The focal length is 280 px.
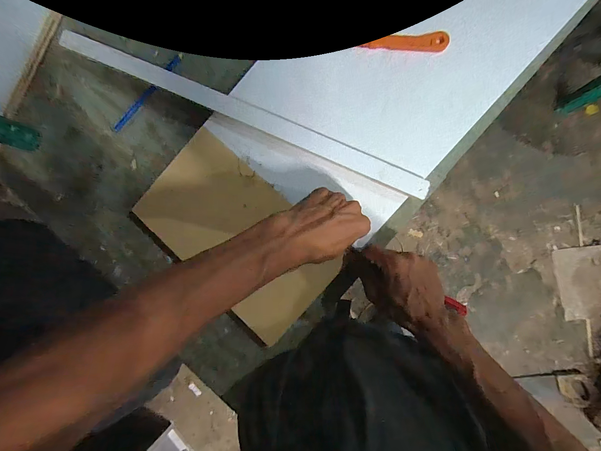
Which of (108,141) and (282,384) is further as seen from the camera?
(108,141)

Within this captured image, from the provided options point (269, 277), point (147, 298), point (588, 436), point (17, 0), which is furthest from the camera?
point (588, 436)

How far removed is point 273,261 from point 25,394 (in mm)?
170

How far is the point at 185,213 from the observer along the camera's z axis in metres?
0.416

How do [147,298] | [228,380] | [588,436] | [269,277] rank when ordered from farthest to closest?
[588,436], [228,380], [269,277], [147,298]

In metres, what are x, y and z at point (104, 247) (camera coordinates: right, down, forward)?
(-0.316, 0.036, 0.446)

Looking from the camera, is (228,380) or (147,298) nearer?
(147,298)

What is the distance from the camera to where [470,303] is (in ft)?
3.586

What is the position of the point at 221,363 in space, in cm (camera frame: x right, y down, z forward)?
(-12.1, 21.0, 42.2)

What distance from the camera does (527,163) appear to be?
108.8 centimetres

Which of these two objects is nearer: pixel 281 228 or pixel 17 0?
pixel 281 228

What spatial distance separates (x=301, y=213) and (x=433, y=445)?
26.5 centimetres

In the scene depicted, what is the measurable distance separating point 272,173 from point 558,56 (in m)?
1.299

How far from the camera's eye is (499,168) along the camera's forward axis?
1100 millimetres

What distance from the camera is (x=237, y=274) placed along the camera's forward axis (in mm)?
228

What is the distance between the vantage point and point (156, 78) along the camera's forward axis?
41.2 cm

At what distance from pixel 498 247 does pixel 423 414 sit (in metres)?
1.019

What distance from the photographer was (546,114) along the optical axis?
3.707ft

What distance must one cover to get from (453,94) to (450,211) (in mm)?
841

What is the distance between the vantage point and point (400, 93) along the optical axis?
0.395 m

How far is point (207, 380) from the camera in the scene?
422 mm

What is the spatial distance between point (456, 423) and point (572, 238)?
117.8 cm

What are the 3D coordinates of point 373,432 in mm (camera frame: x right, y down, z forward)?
(71, 202, 270)
